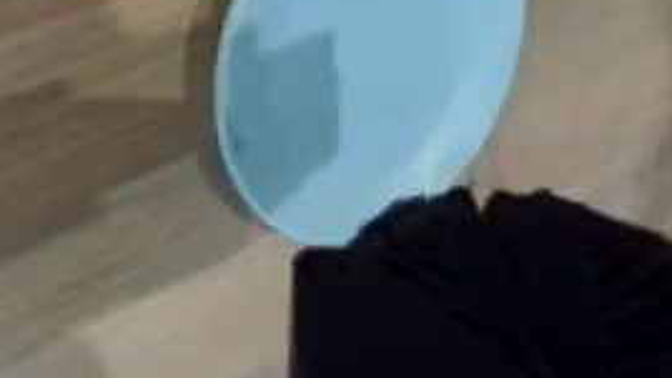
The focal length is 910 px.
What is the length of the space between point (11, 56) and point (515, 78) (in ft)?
0.59

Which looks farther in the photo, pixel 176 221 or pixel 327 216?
pixel 327 216

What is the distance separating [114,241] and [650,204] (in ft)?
0.87

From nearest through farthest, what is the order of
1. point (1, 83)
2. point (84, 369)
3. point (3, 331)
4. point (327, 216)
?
point (1, 83) → point (3, 331) → point (84, 369) → point (327, 216)

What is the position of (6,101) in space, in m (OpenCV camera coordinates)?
(-0.073, -0.019, 0.198)

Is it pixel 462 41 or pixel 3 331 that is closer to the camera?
pixel 3 331

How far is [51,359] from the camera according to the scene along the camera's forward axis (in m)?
0.23

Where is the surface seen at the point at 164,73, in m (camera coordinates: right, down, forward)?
(-0.042, -0.028, 0.222)

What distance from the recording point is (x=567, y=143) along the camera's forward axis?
1.149 ft

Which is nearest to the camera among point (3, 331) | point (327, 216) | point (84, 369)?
point (3, 331)

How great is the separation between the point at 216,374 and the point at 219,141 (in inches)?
3.13

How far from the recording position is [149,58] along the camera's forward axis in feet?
0.71

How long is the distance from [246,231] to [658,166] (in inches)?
8.55

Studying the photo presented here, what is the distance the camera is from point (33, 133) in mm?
205

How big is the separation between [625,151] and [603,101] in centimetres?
3.4

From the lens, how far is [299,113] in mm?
249

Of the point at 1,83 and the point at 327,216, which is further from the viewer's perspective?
the point at 327,216

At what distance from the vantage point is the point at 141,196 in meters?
0.23

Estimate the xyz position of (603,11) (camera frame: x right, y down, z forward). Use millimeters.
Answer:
(95, -64, 333)

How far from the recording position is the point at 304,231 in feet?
0.87

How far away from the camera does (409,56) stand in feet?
0.89

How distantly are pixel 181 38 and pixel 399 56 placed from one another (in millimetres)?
73

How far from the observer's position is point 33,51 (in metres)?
0.20
